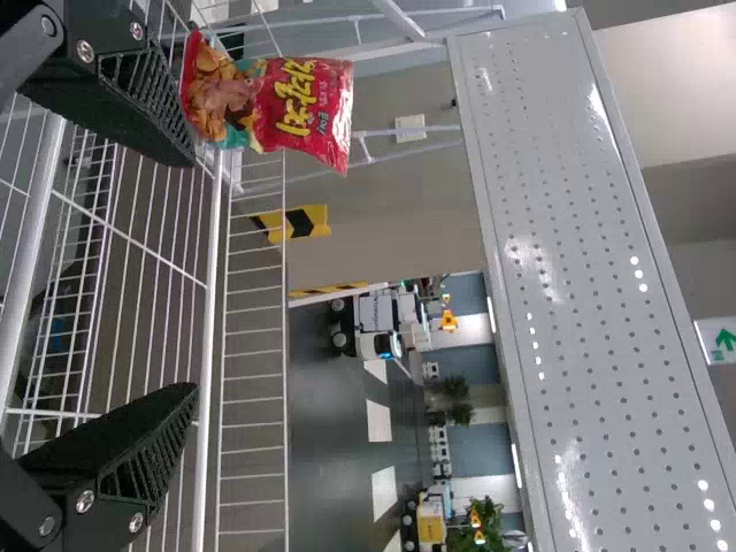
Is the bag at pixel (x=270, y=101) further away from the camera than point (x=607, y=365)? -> yes
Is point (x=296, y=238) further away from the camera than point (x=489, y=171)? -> yes
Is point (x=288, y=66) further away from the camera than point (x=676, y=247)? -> no
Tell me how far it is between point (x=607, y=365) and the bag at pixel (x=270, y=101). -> approx. 48.4 cm
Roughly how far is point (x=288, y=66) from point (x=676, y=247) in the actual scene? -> approx. 237.2 cm
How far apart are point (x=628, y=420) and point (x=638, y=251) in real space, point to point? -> approx. 18.4 cm
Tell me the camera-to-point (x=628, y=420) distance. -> approx. 44.5 cm
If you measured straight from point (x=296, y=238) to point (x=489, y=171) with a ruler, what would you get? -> approx. 138.4 cm
